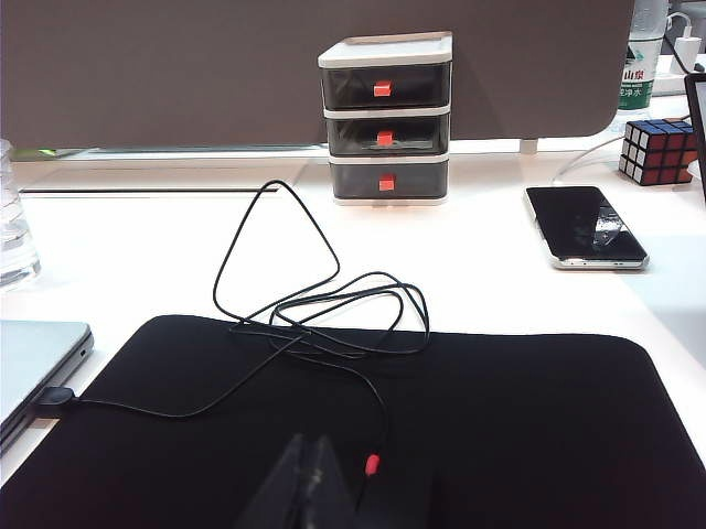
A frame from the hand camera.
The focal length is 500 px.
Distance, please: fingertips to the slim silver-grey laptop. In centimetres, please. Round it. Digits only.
32
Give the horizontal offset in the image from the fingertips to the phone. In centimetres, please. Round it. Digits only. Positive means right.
20
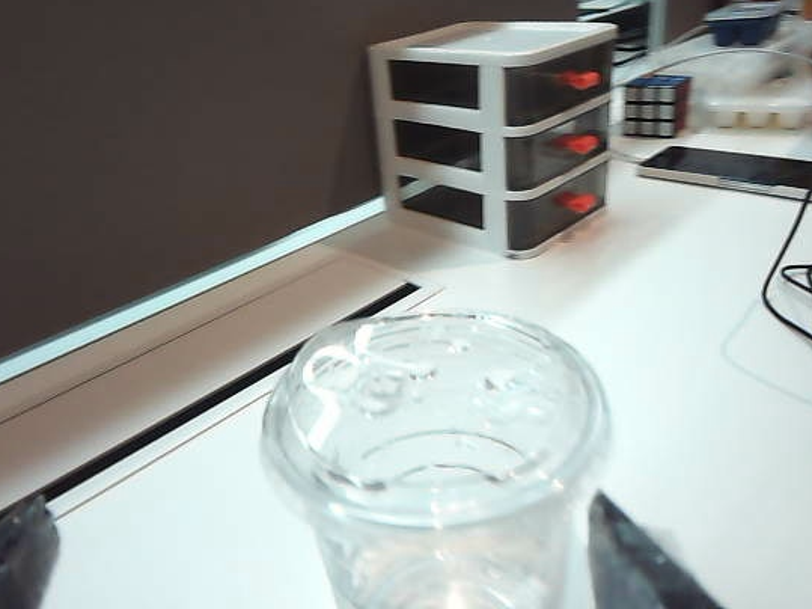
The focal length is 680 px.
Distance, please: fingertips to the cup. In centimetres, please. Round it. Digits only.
9
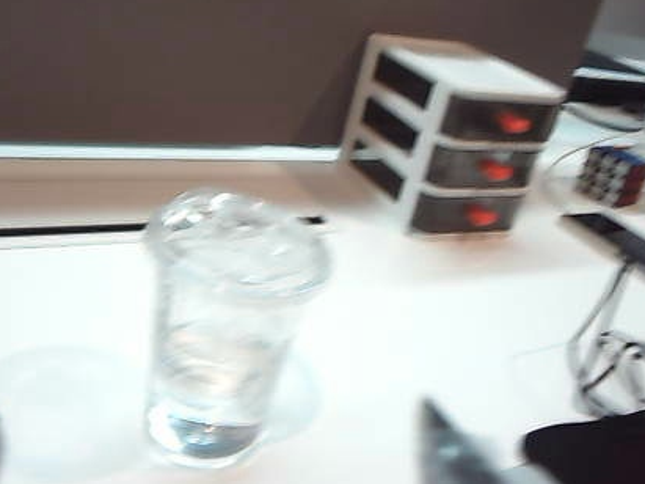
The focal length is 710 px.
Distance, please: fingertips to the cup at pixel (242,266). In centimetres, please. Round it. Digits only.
24
